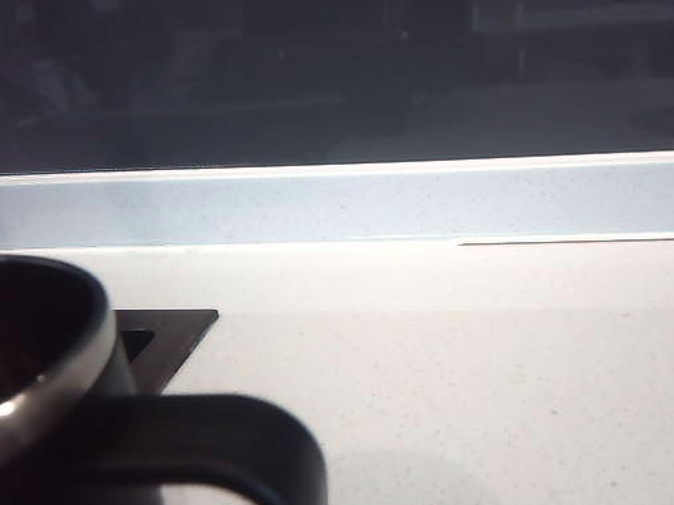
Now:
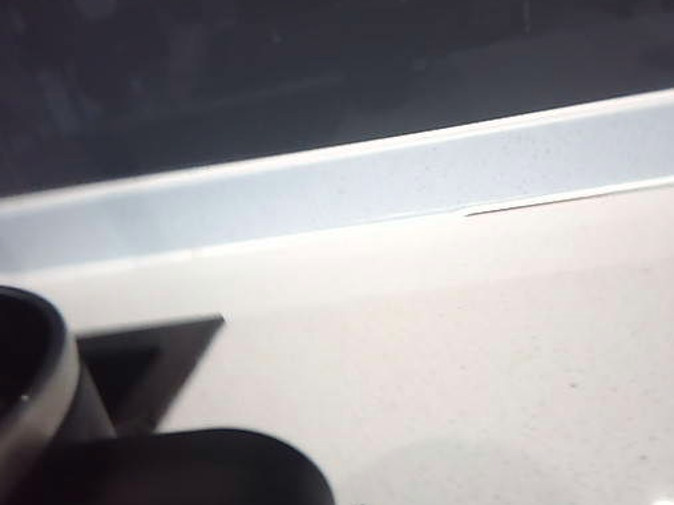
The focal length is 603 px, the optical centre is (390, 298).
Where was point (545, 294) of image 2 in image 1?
[531, 326]
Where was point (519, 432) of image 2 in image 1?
[500, 449]
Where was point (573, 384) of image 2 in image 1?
[553, 411]
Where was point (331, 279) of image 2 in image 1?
[326, 289]
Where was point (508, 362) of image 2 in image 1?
[493, 384]
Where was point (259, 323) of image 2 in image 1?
[254, 322]
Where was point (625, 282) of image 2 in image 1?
[605, 324]
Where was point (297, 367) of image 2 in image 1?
[289, 367]
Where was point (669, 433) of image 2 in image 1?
[638, 464]
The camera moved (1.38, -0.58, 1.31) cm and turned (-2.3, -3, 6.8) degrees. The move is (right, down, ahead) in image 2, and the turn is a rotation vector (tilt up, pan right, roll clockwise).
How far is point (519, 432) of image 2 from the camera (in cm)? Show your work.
In image 1: (500, 449)
Lens distortion: small
Corrected for the turn = (500, 449) rotated by (2.3, 3, -6.8) degrees = (548, 409)
Parallax in x = 548 − 519 = 29 px
Pixels from centre = 548 − 390 = 158 px
Depth = (focal length × move right − pixels from centre × move ahead) ÷ parallax = (603 × 1.38 − 158 × 1.31) ÷ 29 = (832.14 − 206.98) ÷ 29 = 625.16 ÷ 29 = 21.6 cm
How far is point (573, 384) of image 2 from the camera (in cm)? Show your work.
In image 1: (553, 411)
Lens distortion: small
Corrected for the turn = (553, 411) rotated by (2.3, 3, -6.8) degrees = (597, 366)
Parallax in x = 597 − 573 = 24 px
Pixels from centre = 597 − 390 = 207 px
Depth = (focal length × move right − pixels from centre × move ahead) ÷ parallax = (603 × 1.38 − 207 × 1.31) ÷ 24 = (832.14 − 271.17) ÷ 24 = 560.97 ÷ 24 = 23.4 cm
